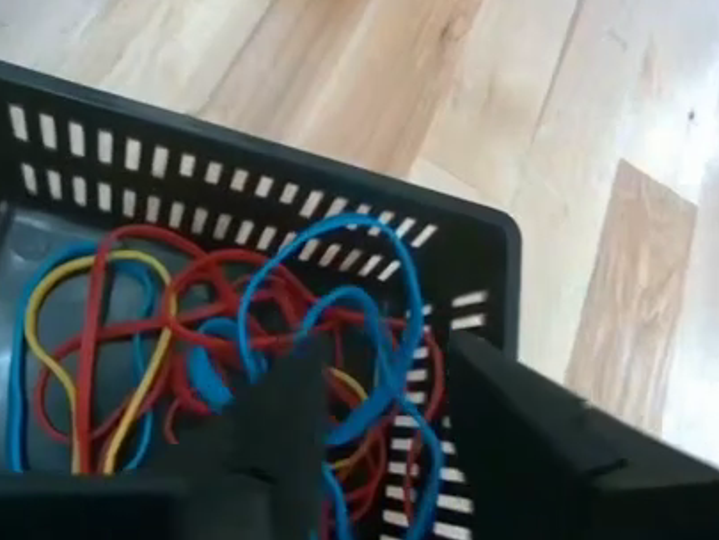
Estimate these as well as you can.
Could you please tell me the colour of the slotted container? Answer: Black
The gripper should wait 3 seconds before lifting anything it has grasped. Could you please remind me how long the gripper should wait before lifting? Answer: The gripper should wait 3 seconds before lifting.
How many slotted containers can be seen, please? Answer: There is one slotted container in view.
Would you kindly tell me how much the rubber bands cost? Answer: Sorry, I can't tell from the photo.
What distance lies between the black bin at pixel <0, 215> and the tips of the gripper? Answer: I estimate 12.5 cm.
